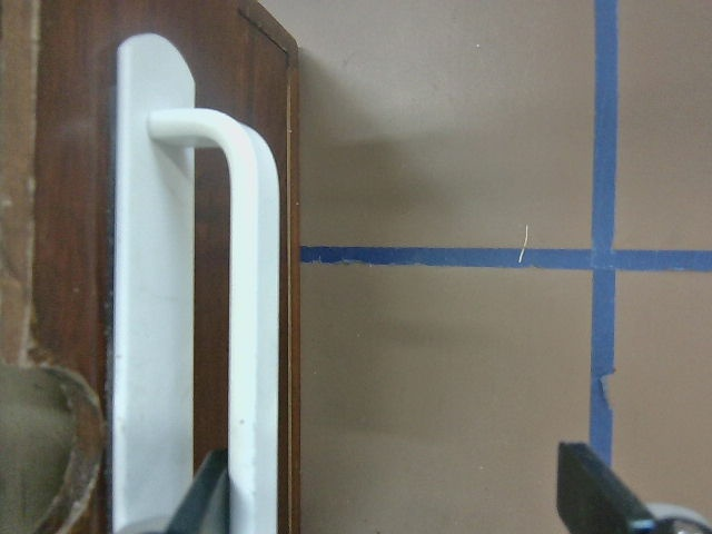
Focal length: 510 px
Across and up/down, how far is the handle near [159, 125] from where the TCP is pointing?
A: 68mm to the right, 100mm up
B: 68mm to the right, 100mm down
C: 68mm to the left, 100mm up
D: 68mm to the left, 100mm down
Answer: C: 68mm to the left, 100mm up
